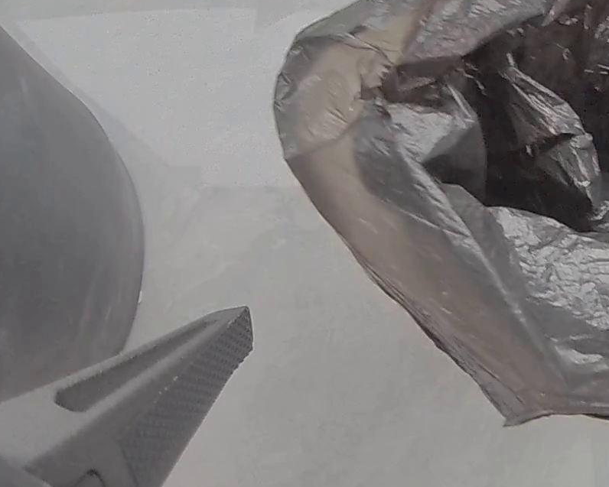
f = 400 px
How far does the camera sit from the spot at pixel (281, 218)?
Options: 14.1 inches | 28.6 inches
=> 14.1 inches
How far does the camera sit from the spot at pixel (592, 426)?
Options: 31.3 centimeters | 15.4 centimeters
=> 31.3 centimeters
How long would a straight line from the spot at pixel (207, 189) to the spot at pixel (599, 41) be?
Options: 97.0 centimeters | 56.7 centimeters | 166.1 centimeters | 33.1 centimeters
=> 33.1 centimeters
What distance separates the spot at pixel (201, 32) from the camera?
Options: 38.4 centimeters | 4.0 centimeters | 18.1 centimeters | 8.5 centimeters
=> 38.4 centimeters
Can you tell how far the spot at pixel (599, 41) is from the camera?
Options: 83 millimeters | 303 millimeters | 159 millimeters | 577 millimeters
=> 159 millimeters
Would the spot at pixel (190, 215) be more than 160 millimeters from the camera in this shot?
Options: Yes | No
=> Yes
